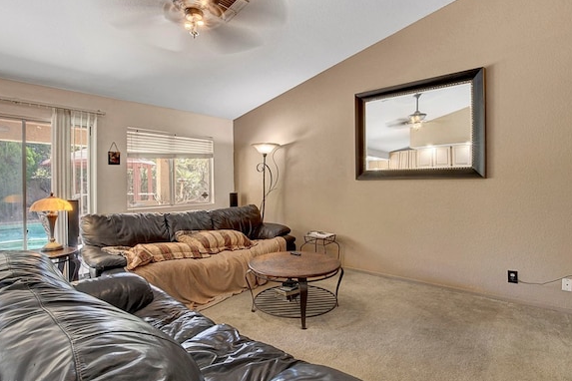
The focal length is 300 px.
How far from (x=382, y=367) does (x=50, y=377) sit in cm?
191

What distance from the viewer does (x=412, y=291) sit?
321cm

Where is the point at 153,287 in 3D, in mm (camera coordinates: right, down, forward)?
(-928, 679, 2144)

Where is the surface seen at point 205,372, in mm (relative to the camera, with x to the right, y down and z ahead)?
(-313, 707, 1194)

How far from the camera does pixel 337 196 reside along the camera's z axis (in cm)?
408

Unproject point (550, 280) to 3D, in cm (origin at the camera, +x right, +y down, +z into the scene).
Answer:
(239, 81, 272)

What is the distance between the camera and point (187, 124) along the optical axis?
472cm

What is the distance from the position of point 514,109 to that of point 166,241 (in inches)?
150

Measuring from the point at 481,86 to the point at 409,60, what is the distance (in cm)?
84

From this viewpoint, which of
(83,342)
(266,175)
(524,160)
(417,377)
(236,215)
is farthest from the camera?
(266,175)

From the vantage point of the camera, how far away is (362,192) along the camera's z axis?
3.86 meters

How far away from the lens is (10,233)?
3165mm

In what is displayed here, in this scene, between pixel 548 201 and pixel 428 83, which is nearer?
pixel 548 201

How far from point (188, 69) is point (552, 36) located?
362cm

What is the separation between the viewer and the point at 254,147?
483cm

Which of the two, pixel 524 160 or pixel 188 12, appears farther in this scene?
pixel 524 160

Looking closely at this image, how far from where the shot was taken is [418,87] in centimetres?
340

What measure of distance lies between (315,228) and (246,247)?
1.16 meters

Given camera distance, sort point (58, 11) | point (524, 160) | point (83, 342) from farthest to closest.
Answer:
1. point (524, 160)
2. point (58, 11)
3. point (83, 342)

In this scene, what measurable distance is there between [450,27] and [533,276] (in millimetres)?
2617

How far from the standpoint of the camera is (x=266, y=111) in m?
4.83

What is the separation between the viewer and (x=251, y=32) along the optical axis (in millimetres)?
2992

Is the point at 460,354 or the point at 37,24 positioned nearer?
the point at 460,354
